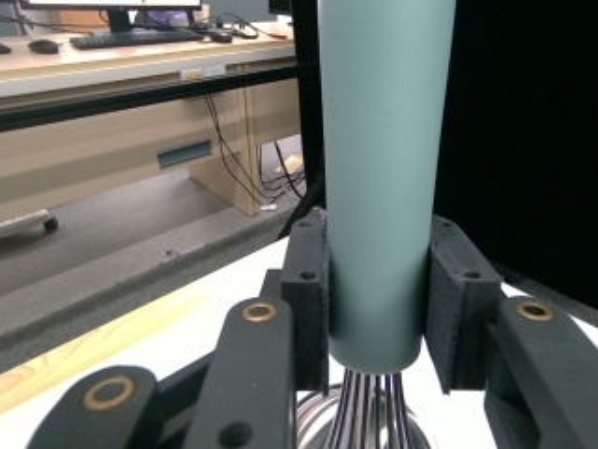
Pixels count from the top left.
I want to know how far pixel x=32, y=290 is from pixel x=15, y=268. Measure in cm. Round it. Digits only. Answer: 19
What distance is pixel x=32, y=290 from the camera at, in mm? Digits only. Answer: 1521
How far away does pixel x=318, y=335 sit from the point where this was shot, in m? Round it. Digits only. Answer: 0.08
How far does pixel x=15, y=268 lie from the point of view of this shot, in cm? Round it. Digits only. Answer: 163
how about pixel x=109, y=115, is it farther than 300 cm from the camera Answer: No
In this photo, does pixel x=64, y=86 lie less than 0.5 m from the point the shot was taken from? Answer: No
